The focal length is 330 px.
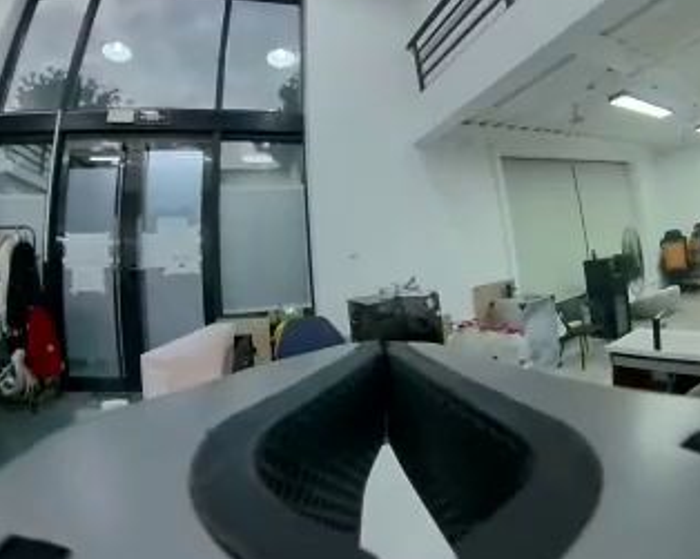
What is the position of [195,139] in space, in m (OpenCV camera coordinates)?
(-1.631, -1.363, 3.113)

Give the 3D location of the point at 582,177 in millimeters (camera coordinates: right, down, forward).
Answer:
(3733, -1456, 4476)

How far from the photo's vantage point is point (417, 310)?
253.0 centimetres

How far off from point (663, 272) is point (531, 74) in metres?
5.530

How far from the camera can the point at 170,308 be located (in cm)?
316.2

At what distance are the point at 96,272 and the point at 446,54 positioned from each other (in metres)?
4.129

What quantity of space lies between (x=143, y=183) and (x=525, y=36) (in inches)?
142.84

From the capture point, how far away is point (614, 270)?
3.530m

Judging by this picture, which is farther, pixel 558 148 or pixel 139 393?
pixel 558 148

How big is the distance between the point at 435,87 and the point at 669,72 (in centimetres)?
255.5

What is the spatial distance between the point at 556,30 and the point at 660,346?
1.991 m

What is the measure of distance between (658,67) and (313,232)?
3865 mm

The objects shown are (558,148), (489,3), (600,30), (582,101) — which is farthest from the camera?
(558,148)

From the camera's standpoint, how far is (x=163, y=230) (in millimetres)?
3096

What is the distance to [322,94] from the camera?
3173 mm

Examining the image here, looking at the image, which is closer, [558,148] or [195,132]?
[195,132]

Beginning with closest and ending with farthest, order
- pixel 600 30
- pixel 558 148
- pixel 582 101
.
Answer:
1. pixel 600 30
2. pixel 582 101
3. pixel 558 148

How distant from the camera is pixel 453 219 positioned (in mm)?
3641

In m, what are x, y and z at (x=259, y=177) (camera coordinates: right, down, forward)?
(-0.953, -1.027, 3.333)

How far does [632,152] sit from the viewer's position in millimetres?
4703

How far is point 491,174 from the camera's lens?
3.789 metres

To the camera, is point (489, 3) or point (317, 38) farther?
point (317, 38)

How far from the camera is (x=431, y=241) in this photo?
3.567m
